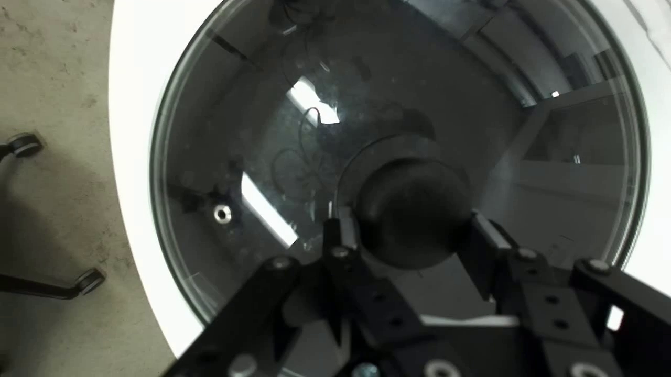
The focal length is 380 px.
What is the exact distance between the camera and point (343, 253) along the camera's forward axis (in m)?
0.124

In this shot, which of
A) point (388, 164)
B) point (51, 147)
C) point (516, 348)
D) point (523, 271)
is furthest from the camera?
point (51, 147)

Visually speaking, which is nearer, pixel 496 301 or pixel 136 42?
pixel 496 301

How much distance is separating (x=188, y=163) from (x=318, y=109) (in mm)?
81

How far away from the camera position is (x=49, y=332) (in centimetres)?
123.8

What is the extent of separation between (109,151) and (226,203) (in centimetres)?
110.0

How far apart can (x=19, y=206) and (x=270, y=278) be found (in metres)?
1.420

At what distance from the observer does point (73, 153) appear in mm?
1142

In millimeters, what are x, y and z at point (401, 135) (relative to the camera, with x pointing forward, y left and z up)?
(176, -30, 25)

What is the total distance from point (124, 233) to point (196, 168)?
1.124 metres

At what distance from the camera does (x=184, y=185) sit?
21.8 cm

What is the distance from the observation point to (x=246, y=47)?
0.217 meters

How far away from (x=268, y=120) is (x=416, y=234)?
0.116 meters

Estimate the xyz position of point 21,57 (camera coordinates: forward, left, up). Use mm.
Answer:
(1111, 909, 381)

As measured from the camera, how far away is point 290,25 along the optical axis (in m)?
0.220

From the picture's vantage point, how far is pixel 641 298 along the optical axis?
0.343 feet

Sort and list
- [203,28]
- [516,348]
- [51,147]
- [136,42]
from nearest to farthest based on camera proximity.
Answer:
[516,348]
[203,28]
[136,42]
[51,147]

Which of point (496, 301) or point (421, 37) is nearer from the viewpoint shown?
point (496, 301)

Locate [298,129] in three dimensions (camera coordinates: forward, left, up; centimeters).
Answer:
(22.5, 2.2, 3.6)

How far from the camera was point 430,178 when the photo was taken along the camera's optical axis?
156 millimetres

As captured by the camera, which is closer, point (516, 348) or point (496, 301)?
point (516, 348)

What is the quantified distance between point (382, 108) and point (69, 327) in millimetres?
1427

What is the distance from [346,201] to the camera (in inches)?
6.83
